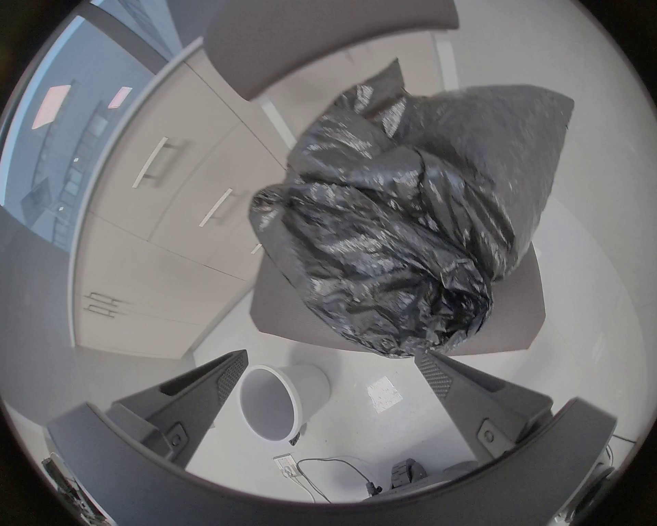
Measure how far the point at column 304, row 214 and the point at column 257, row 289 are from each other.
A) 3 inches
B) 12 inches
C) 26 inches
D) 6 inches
D) 6 inches
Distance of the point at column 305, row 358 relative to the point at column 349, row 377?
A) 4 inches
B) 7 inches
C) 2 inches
B) 7 inches
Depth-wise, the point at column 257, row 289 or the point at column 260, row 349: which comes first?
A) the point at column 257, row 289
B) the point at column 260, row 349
A) the point at column 257, row 289
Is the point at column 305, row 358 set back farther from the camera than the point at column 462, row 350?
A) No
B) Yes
B) Yes
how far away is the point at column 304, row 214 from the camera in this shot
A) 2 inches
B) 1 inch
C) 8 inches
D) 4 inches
C) 8 inches
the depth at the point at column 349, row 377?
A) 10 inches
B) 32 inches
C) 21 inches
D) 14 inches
C) 21 inches
